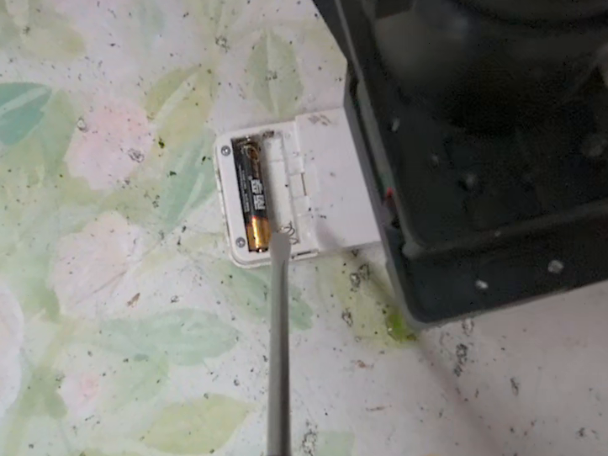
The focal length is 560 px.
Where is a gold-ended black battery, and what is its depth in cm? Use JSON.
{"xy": [245, 147], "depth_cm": 22.8}
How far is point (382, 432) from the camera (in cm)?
24.0
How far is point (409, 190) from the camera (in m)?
0.138
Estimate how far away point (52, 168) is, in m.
0.240
